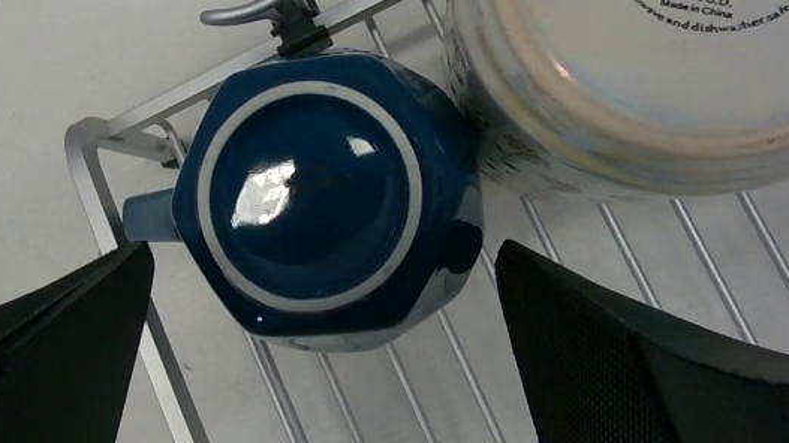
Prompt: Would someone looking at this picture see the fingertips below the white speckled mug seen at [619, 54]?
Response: Yes.

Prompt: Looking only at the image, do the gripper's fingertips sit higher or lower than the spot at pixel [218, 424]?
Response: In the image, the gripper's fingertips appear higher than the spot at pixel [218, 424].

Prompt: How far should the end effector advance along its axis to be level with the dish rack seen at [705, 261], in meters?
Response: Around 0.049 meters forward.

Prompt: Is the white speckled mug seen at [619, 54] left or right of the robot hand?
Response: Hmm, right.

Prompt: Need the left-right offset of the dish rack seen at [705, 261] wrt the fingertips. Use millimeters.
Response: 162 millimeters right, roughly.

